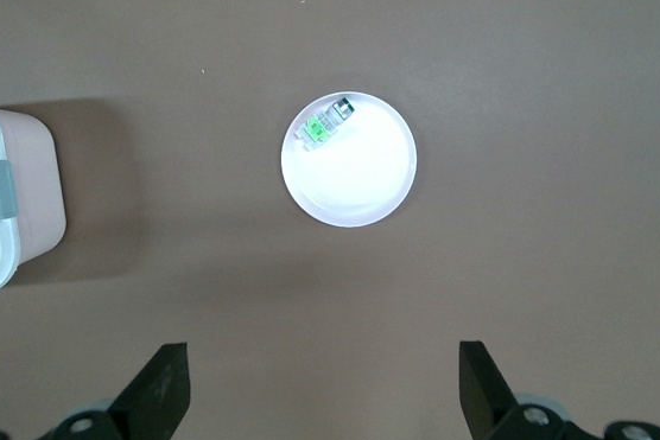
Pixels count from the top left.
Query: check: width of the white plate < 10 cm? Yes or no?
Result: no
